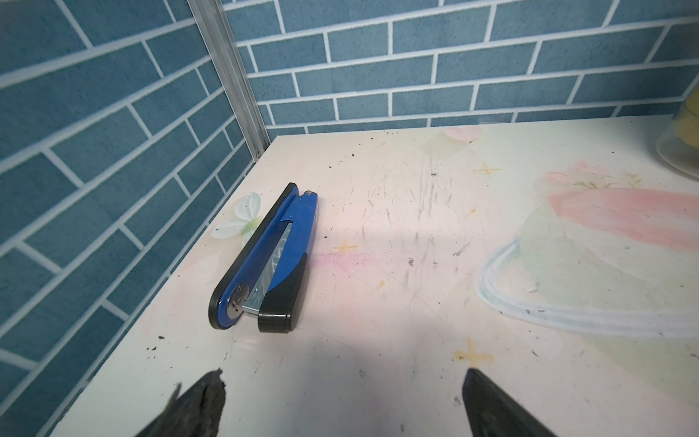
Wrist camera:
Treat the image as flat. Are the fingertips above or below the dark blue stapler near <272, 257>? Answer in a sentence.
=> In the image, the fingertips are below the dark blue stapler near <272, 257>.
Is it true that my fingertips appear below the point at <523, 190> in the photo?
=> Yes.
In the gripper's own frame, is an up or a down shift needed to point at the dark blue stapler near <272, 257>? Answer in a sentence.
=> The gripper should go down.
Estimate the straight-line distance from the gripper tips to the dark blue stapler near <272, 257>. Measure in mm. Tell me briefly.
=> 157 millimetres, roughly.
